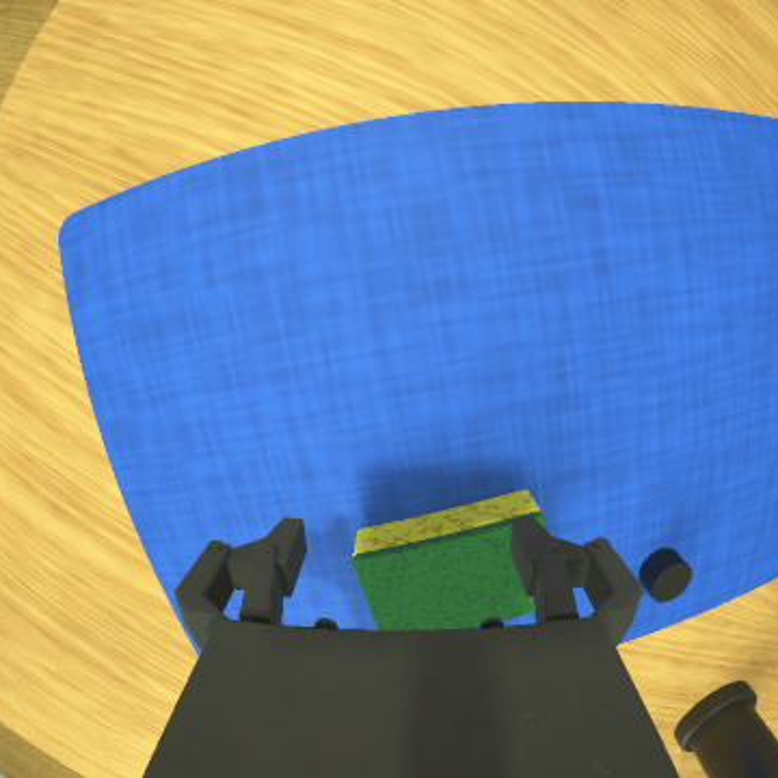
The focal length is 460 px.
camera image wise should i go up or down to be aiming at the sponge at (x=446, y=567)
Down
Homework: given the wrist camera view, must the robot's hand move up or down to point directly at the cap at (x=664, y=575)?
Down
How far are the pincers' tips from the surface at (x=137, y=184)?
20.8 cm
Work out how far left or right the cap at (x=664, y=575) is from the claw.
Right 15.2 cm
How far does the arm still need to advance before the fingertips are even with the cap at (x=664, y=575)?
6.8 cm
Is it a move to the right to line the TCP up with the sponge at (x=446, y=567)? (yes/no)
Yes
